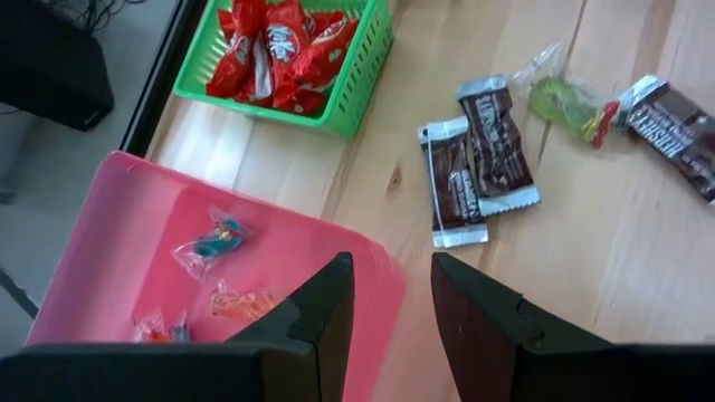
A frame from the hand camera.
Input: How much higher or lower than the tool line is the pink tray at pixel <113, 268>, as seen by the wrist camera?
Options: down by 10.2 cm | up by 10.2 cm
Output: down by 10.2 cm
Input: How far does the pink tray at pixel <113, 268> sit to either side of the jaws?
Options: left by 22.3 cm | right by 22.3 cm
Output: left by 22.3 cm
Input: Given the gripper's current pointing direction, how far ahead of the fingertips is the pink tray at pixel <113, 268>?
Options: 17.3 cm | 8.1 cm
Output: 17.3 cm
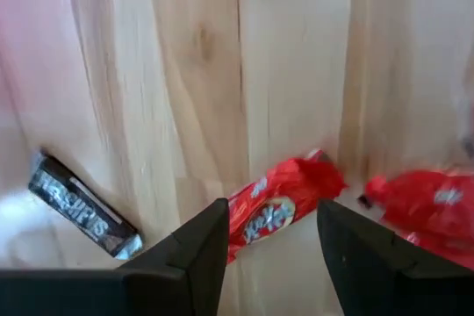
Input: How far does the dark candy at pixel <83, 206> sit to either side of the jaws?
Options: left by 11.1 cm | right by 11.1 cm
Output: left by 11.1 cm
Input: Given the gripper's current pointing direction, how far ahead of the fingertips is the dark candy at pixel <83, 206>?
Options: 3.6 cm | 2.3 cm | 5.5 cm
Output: 5.5 cm
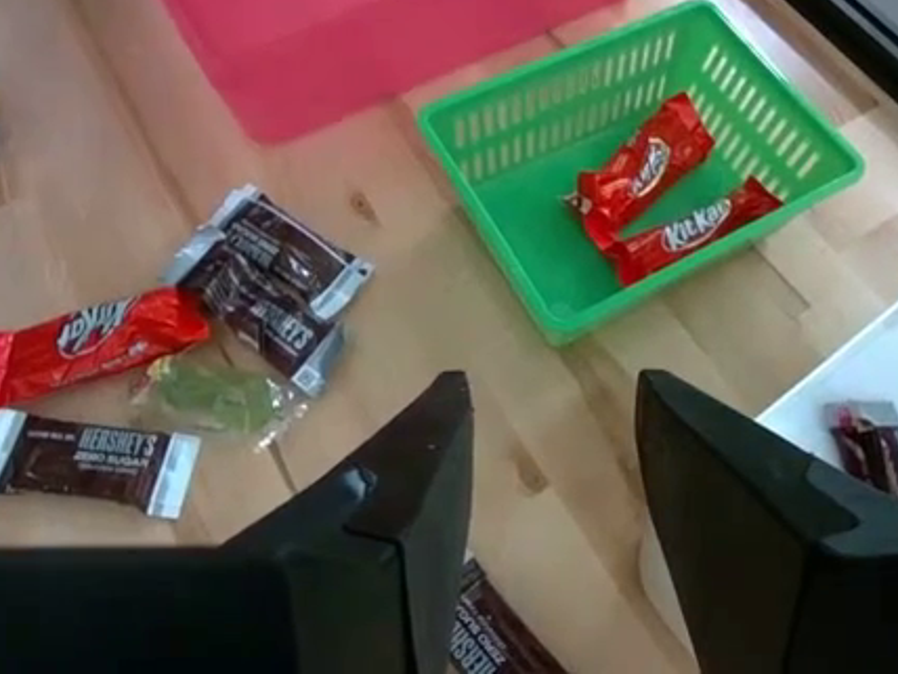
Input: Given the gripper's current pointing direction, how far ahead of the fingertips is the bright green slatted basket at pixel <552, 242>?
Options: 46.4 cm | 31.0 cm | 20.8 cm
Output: 20.8 cm
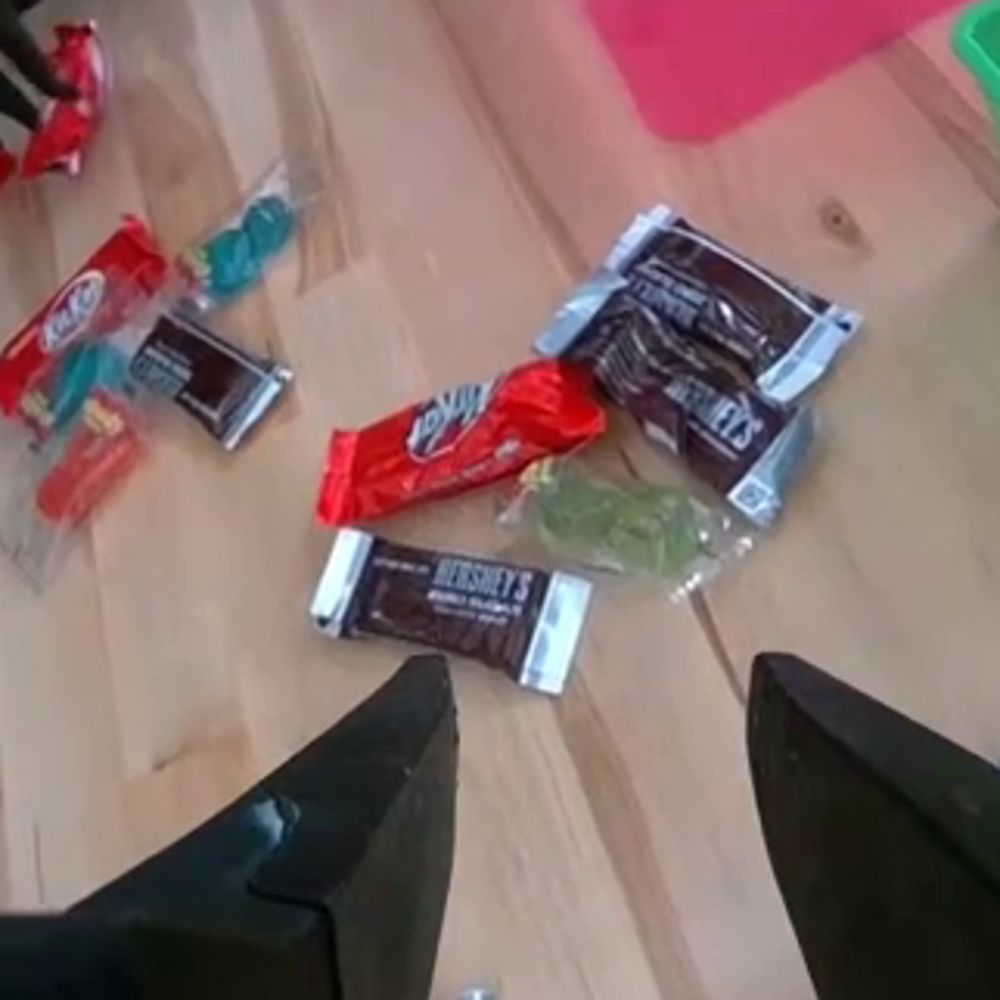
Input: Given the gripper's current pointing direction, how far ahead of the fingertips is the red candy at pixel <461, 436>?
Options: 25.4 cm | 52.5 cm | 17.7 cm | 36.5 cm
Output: 17.7 cm
